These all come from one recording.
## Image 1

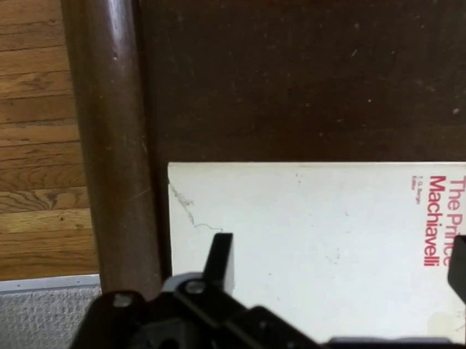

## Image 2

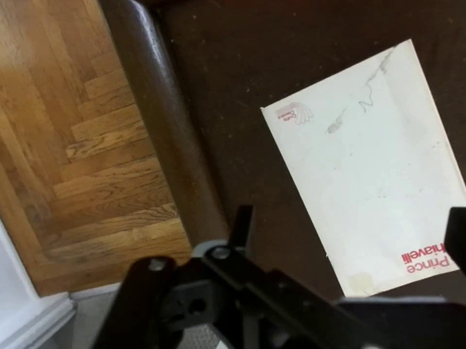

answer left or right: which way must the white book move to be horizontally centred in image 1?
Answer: left
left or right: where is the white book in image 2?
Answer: right
